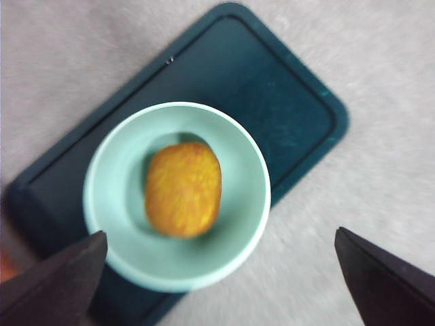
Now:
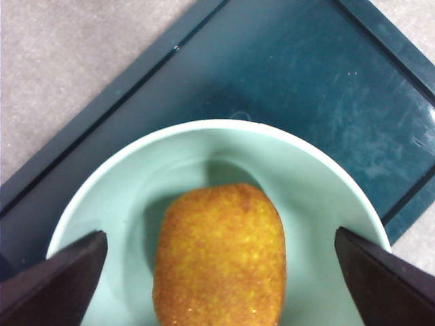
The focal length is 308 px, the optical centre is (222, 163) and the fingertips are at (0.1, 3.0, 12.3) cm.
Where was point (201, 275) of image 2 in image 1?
[170, 186]
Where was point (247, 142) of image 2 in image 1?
[203, 119]
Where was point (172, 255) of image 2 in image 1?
[154, 177]
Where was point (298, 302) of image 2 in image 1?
[228, 212]
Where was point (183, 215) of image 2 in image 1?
[162, 156]
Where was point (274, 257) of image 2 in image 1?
[211, 179]
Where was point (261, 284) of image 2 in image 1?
[203, 193]
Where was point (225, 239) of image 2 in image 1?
[184, 168]
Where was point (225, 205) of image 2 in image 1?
[185, 151]
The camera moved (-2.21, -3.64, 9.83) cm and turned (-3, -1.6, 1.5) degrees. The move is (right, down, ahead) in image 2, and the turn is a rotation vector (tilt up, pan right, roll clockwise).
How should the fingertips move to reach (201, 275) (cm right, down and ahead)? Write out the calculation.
Same point in image 1: (170, 186)
Lens distortion: small
Without the rotation = (170, 186) rotated by (3, 1.6, -1.5) degrees = (179, 171)
Disparity in y = 171 − 275 = -104 px
Pixels from centre = 171 − 163 = 8 px
Depth = (focal length × move down − pixels from centre × move ahead) / disparity = (308 × (-3.64) − 8 × 9.83) / (-104) = (-1121.12 − 78.64) / (-104) = -1199.76 / (-104) = 11.5 cm
Right of the camera = (x − centre x) × depth / focal length = (201 − 222) × 11.5 / 308 = -0.8 cm
Down from the camera = (y − centre y) × depth / focal length = (275 − 163) × 11.5 / 308 = 4.2 cm
From the fingertips = (right, down, depth) − fingertips = (-0.8, 4.2, 11.5) − (0.1, 3.0, 12.3) = (-0.9, 1.2, -0.8) cm
Would closing now pinch that exact spot? yes
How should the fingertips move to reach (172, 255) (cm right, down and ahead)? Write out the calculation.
Same point in image 1: (154, 177)
Lens distortion: small
Without the rotation = (154, 177) rotated by (3, 1.6, -1.5) degrees = (163, 162)
Disparity in y = 162 − 255 = -93 px
Pixels from centre = 162 − 163 = -1 px
Depth = (focal length × move down − pixels from centre × move ahead) / disparity = (308 × (-3.64) − (-1) × 9.83) / (-93) = (-1121.12 − (-9.83)) / (-93) = -1111.29 / (-93) = 11.9 cm
Right of the camera = (x − centre x) × depth / focal length = (172 − 222) × 11.9 / 308 = -1.9 cm
Down from the camera = (y − centre y) × depth / focal length = (255 − 163) × 11.9 / 308 = 3.6 cm
From the fingertips = (right, down, depth) − fingertips = (-1.9, 3.6, 11.9) − (0.1, 3.0, 12.3) = (-2.0, 0.6, -0.4) cm
Would closing now pinch that exact spot? maybe
